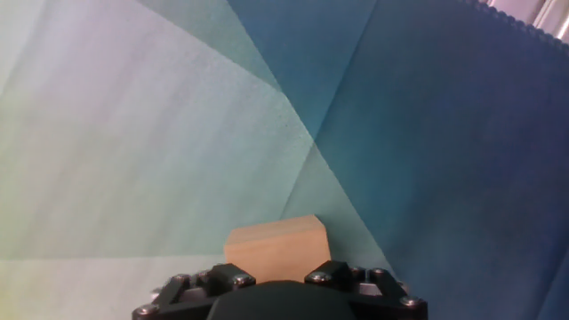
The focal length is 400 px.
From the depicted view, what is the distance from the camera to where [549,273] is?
29.6 centimetres

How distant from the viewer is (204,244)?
283 mm

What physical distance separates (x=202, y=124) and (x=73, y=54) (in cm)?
10.0

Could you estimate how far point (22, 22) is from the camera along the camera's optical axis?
0.909 ft

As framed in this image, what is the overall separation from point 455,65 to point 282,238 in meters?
0.19

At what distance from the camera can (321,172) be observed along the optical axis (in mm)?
287

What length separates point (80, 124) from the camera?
0.28 metres

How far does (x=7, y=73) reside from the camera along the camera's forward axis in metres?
0.28

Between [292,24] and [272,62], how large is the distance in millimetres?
31

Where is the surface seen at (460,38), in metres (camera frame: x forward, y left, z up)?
(0.293, -0.126, 0.085)

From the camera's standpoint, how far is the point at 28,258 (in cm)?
27.7

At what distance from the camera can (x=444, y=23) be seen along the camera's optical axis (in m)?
0.29

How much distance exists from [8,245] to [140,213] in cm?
9.2

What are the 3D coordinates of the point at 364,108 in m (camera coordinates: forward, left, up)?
(0.289, -0.056, 0.035)

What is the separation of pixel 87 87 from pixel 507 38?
11.88 inches

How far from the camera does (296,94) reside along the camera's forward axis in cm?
28.7

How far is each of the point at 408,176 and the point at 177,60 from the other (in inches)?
7.24

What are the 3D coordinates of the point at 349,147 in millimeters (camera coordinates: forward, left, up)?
(288, -45, 7)
